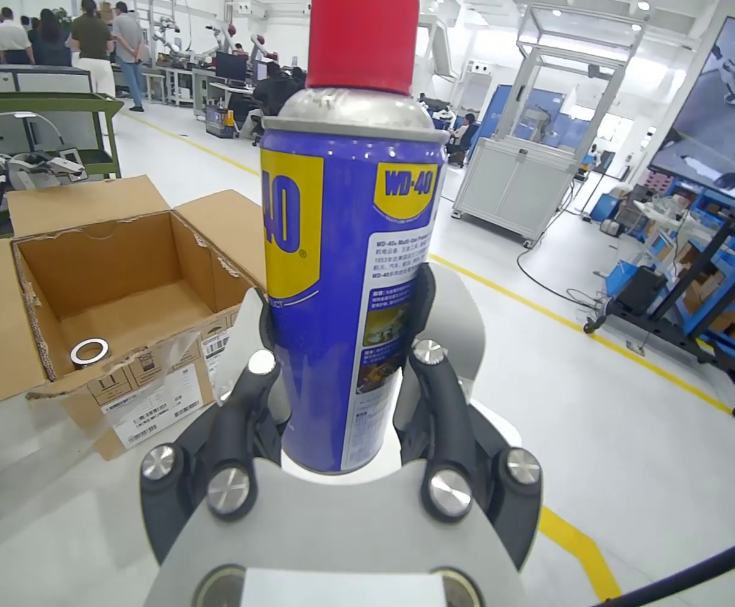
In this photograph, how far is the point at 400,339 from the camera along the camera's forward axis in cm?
11.5

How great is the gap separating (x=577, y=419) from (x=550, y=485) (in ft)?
1.461

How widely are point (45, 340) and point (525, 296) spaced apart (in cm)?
253.0

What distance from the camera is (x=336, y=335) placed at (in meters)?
0.102

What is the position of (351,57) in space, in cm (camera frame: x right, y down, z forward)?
(-0.5, -6.6, 7.4)

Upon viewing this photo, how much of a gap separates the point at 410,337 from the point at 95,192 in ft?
2.032

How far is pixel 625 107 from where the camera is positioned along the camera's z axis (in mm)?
4357

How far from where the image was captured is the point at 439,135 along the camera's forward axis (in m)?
0.082

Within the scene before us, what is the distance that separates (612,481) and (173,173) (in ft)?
12.344

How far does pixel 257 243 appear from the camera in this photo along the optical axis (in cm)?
45.0

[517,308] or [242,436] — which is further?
[517,308]

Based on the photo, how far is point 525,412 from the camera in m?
1.386

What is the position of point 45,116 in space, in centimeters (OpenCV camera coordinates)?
(-156.7, -90.7, 116.6)

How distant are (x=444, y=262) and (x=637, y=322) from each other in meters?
1.419

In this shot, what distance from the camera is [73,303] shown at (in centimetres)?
44.3

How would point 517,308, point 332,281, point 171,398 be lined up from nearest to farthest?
1. point 332,281
2. point 171,398
3. point 517,308

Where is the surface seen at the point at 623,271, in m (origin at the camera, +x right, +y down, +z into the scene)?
(2.291, -0.282, 2.636)

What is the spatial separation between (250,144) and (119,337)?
437.0 centimetres

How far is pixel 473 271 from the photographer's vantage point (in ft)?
7.969

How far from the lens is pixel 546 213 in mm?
2942

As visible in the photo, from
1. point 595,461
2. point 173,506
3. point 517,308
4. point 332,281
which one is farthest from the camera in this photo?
point 517,308

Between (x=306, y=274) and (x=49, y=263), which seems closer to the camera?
(x=306, y=274)

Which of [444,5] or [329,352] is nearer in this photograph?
[329,352]
